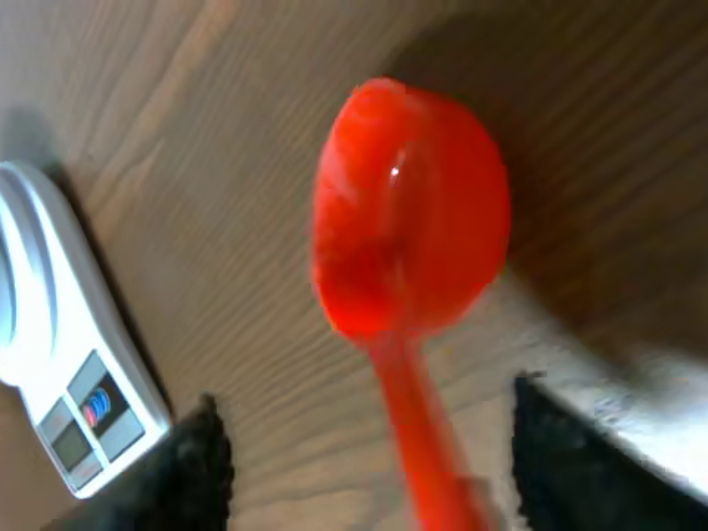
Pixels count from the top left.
**Question:** So how far away from us is the scale near x=65, y=368 in this picture?
1) 16.1 cm
2) 28.9 cm
3) 9.0 cm
**Answer:** 2

**Question:** Distance of the spot at pixel x=146, y=475 relative to the scale near x=65, y=368?
1) 51.8 cm
2) 13.0 cm
3) 26.0 cm
4) 103.3 cm
**Answer:** 3

**Question:** Is the camera closer to the spot at pixel x=232, y=390 than to the spot at pixel x=440, y=73?
1) No
2) Yes
**Answer:** 1

**Question:** Estimate depth: the spot at pixel x=67, y=465.
1) 32.9 cm
2) 17.9 cm
**Answer:** 1

**Question:** Could you estimate how far the spot at pixel x=567, y=204 is from the camera?
1) 12.3 cm
2) 6.5 cm
**Answer:** 1

**Question:** Please compute the straight-line distance between the spot at pixel x=189, y=410 and the spot at pixel x=475, y=52.
1) 14.8 cm
2) 10.1 cm
3) 31.9 cm
4) 21.7 cm
**Answer:** 4

**Question:** Let me know the depth of the spot at pixel x=475, y=52.
1) 22.7 cm
2) 7.6 cm
3) 13.1 cm
**Answer:** 3

**Question:** In this picture, how far from the camera is the spot at pixel x=189, y=410?
1) 7.2 cm
2) 13.4 cm
3) 25.2 cm
4) 3.8 cm
**Answer:** 3

